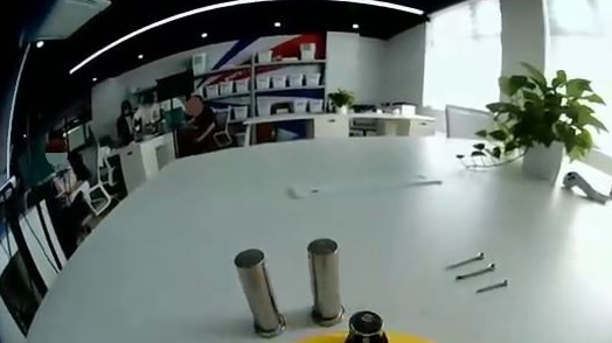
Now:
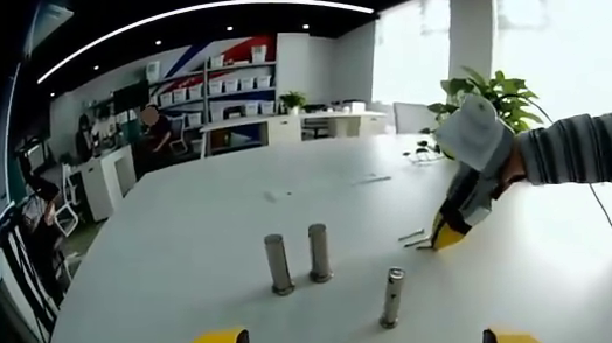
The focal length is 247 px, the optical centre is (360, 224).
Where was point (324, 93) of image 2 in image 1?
[374, 94]
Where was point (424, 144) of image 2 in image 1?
[481, 146]
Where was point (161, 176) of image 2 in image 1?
[183, 165]
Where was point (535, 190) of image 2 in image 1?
[599, 211]
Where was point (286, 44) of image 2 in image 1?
[336, 43]
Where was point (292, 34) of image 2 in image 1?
[342, 33]
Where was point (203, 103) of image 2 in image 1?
[250, 97]
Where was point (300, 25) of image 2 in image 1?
[350, 24]
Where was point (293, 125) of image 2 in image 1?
[341, 124]
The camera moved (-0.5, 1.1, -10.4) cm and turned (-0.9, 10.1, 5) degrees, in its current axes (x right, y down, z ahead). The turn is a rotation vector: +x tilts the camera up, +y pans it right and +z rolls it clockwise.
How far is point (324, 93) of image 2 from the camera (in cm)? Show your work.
In image 1: (374, 94)
Lens distortion: too large to triangulate
Depth by eye ≈ 506.5 cm
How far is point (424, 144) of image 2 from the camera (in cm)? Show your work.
In image 1: (481, 146)
Lens distortion: too large to triangulate
Depth by eye ≈ 74.9 cm
